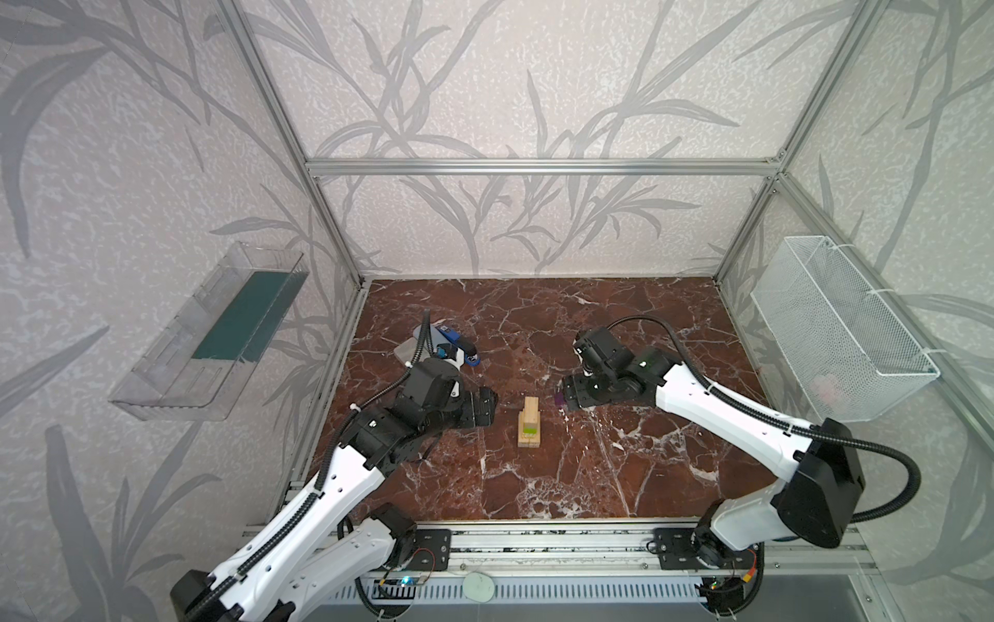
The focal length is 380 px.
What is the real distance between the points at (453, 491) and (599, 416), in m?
0.381
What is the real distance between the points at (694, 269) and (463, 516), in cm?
101.8
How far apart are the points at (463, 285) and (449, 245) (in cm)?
13.3
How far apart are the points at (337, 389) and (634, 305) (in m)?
0.877
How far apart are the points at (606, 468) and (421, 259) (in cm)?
82.1
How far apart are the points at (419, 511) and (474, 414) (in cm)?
31.9
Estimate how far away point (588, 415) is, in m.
0.939
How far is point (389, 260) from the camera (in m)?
1.231
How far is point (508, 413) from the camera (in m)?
0.942
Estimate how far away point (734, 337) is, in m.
1.101
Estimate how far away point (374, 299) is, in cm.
119.0
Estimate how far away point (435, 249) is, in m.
1.198
